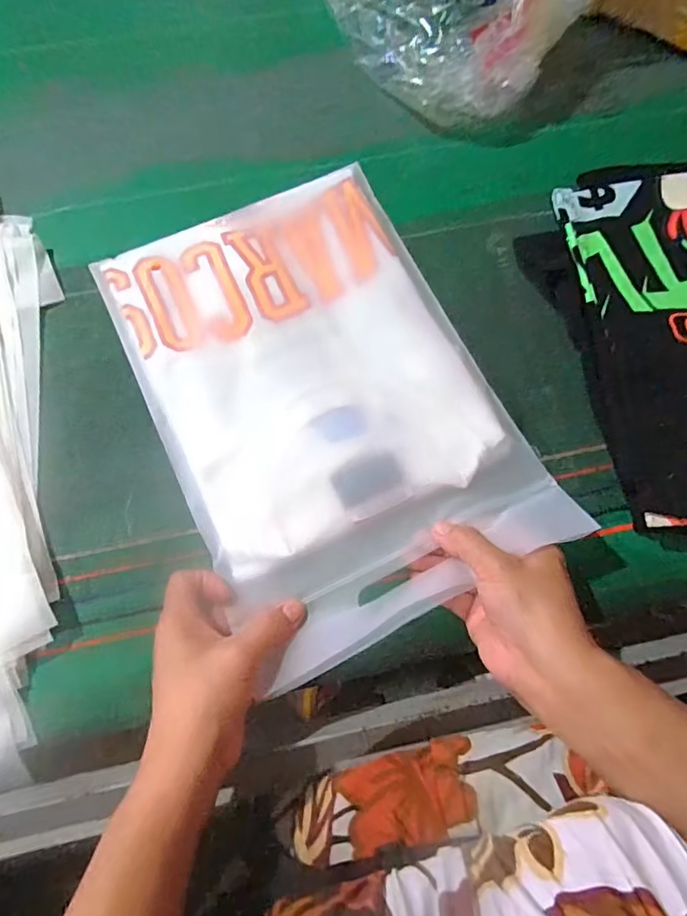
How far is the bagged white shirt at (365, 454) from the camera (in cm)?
38.0
